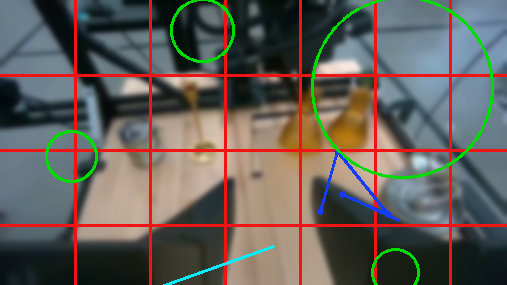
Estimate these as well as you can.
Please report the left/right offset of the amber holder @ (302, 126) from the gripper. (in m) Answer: Best guess: 0.068 m to the right.
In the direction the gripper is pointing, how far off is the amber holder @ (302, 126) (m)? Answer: 0.290 m.
